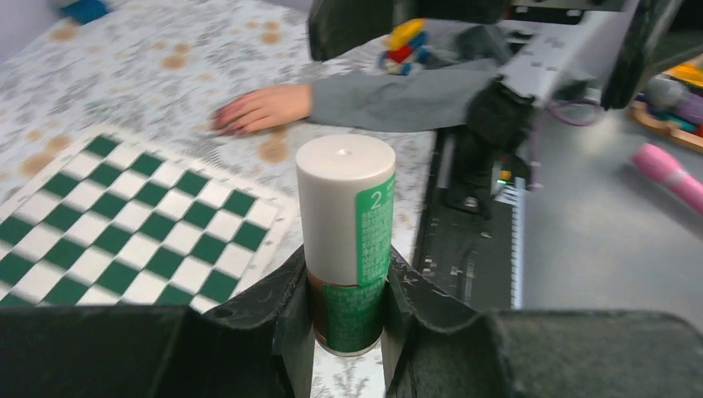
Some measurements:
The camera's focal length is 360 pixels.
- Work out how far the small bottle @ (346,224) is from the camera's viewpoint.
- About 8.1 centimeters
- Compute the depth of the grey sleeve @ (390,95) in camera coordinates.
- About 58.6 centimeters
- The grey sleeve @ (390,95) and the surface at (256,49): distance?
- About 27.6 centimeters
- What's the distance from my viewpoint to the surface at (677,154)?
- About 64.6 centimeters
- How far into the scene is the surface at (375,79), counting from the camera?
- About 58.8 centimeters
